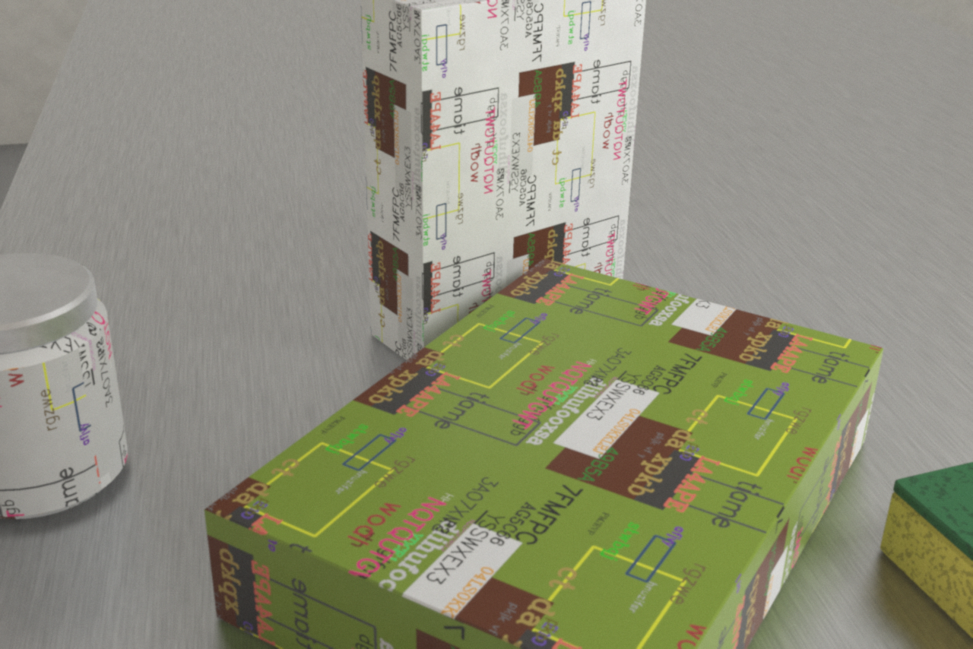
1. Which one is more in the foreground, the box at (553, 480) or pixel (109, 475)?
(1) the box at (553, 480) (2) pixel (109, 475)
1
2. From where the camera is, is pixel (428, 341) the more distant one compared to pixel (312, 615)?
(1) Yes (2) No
1
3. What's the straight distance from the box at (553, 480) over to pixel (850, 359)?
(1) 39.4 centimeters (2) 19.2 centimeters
2
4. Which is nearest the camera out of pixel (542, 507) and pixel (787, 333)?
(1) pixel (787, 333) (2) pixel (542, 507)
2
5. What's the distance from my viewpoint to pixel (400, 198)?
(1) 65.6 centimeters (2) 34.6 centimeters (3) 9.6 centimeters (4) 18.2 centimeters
1
